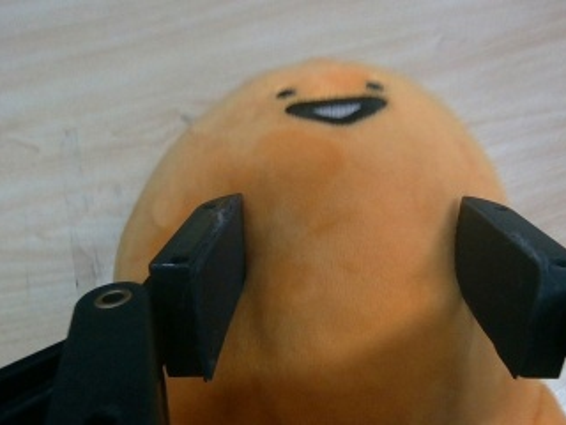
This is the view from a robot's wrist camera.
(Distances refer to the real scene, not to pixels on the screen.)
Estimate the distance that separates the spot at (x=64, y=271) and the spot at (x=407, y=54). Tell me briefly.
About 22.1 centimeters, straight-line.
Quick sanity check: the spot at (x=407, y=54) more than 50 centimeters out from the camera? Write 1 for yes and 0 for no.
0
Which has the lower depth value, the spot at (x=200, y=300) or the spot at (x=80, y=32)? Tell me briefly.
Should be the spot at (x=200, y=300).
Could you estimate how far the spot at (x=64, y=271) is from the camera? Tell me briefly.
It's roughly 18.4 centimeters from the lens.
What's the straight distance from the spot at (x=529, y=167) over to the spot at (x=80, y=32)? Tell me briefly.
Somewhere around 27.8 centimeters.
